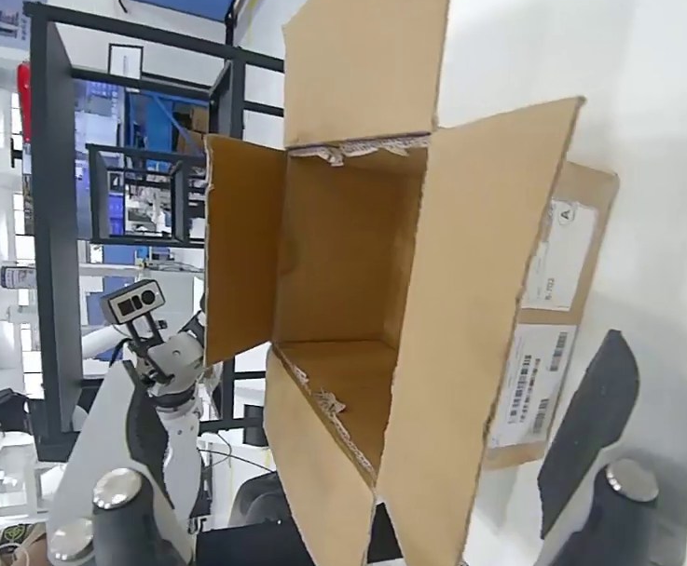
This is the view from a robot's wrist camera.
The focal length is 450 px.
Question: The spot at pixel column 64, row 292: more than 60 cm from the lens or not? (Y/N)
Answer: Y.

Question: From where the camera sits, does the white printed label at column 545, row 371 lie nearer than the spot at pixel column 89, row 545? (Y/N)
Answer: N.

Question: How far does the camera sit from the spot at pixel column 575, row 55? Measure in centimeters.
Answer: The spot at pixel column 575, row 55 sits about 35.4 cm away.

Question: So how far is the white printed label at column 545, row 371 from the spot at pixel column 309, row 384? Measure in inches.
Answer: I'd say 8.9 in.

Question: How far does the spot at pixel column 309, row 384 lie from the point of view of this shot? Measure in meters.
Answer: Somewhere near 0.452 m.

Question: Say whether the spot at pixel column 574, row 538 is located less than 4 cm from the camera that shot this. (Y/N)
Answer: N.

